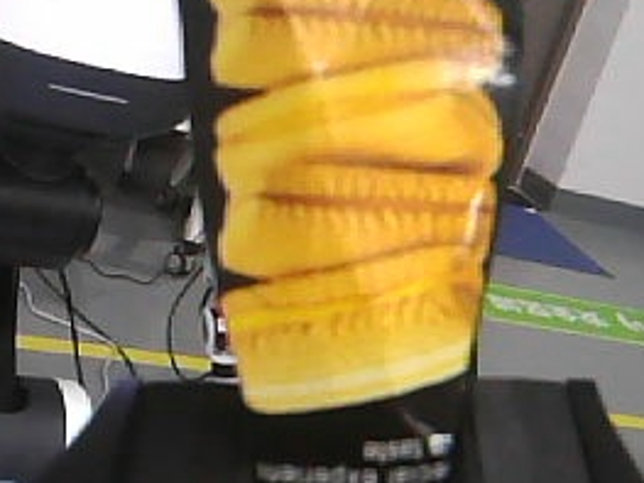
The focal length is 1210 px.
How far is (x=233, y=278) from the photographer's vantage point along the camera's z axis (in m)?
0.087

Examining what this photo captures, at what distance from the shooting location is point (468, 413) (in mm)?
93

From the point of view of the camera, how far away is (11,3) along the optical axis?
1.045 meters

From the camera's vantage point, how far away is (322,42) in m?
0.082

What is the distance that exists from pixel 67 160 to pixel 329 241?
3.754 feet

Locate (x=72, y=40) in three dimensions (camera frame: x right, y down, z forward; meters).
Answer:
(-0.218, -0.176, 1.061)

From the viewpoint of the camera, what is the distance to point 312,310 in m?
0.086

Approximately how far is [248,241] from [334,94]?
0.012 meters

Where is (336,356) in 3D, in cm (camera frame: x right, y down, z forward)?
(0.1, 0.8, 8.8)

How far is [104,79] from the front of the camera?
1087 mm

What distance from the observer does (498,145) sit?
0.289 ft

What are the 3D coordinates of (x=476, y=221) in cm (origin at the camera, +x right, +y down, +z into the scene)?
(1.1, -0.1, 8.9)

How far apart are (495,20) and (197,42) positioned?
0.021 metres

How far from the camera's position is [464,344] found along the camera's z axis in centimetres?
9.1

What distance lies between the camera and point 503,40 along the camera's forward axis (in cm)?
8.5

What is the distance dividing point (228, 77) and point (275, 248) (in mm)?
12

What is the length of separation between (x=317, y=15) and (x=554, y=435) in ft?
0.124
